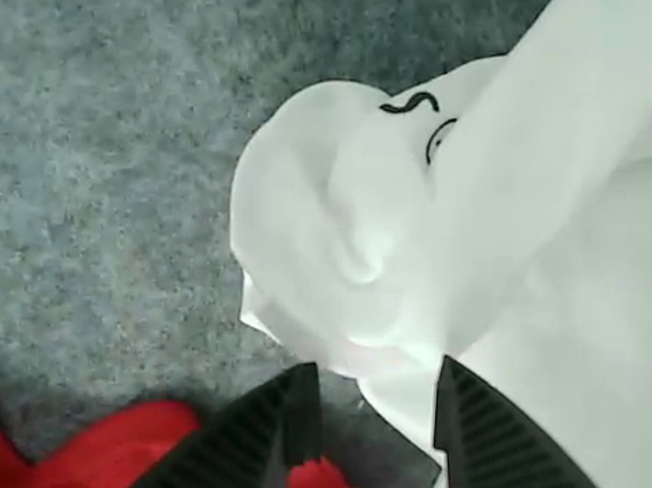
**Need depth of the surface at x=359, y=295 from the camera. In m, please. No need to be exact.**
The surface at x=359, y=295 sits about 0.14 metres away.

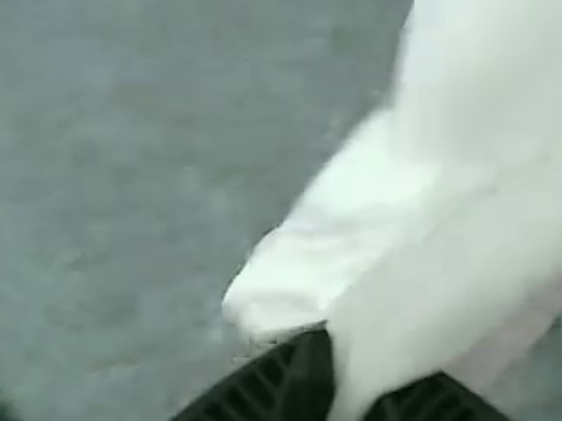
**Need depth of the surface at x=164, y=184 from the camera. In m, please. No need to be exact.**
The surface at x=164, y=184 sits about 0.32 metres away.

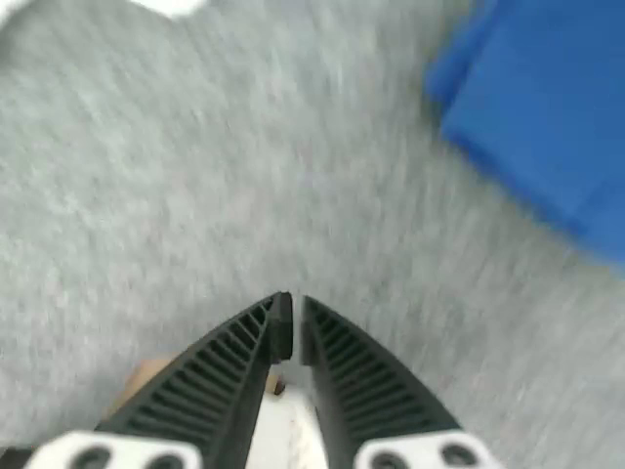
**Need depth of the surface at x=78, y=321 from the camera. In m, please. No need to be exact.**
The surface at x=78, y=321 sits about 0.24 metres away.

